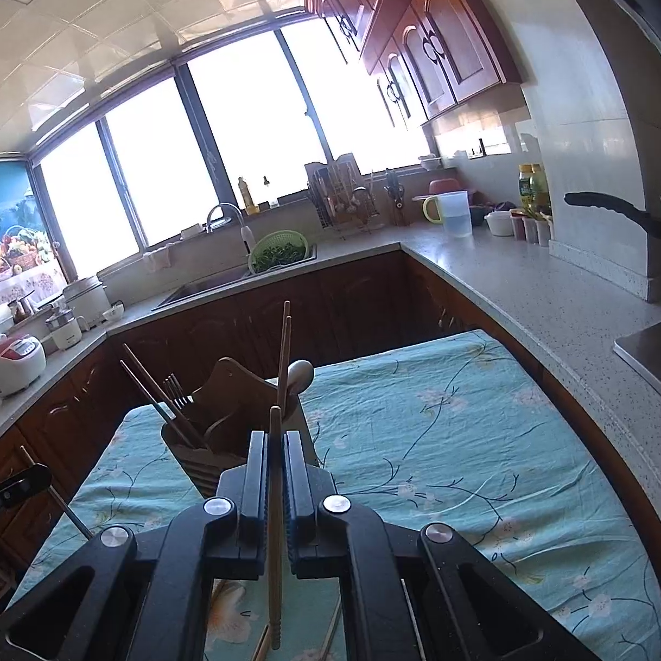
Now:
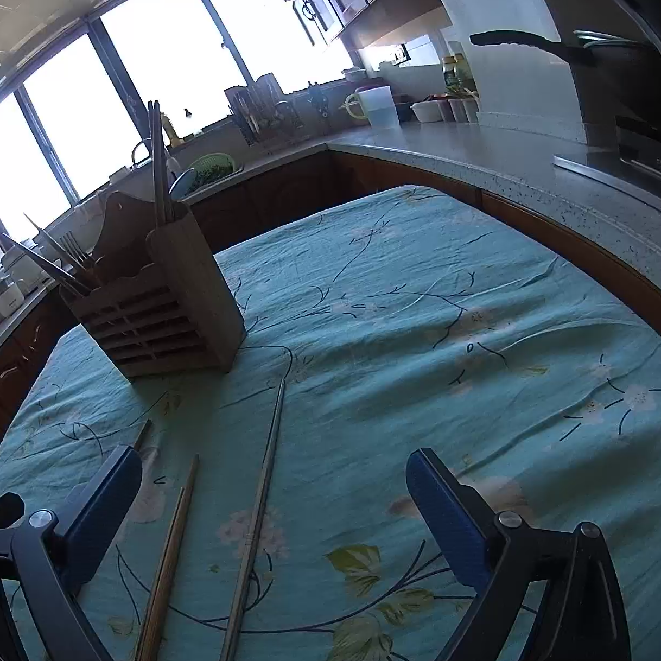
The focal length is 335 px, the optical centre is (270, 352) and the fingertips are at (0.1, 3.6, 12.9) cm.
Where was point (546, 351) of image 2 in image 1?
[547, 564]
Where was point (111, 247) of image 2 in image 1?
[213, 404]
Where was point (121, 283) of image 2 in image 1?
[230, 457]
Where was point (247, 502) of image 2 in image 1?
[317, 643]
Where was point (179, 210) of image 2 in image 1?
[290, 403]
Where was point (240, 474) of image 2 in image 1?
[312, 621]
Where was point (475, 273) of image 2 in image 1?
[519, 476]
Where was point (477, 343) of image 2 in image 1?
[500, 554]
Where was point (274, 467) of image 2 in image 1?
[338, 623]
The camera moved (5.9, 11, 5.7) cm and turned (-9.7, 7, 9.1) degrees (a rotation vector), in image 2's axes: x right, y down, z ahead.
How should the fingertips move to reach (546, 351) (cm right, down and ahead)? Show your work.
Match in image 1: (547, 564)
Lens distortion: too large to triangulate
Depth by eye ≈ 16.0 cm
Right of the camera ≈ 17.7 cm
Down from the camera ≈ -0.1 cm
Offset = (right, down, depth) - fingertips = (17.7, -0.1, 16.0) - (0.1, 3.6, 12.9) = (17.6, -3.7, 3.1) cm
Would closing now pinch that exact spot? no
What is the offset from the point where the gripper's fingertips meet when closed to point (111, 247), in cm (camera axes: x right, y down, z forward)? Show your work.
Match in image 1: (213, 404)
Lens distortion: too large to triangulate
Depth by eye ≈ 29.4 cm
Right of the camera ≈ -15.8 cm
Down from the camera ≈ -10.5 cm
Offset = (right, down, depth) - fingertips = (-15.8, -10.5, 29.4) - (0.1, 3.6, 12.9) = (-15.9, -14.1, 16.5) cm
Would closing now pinch that exact spot? no
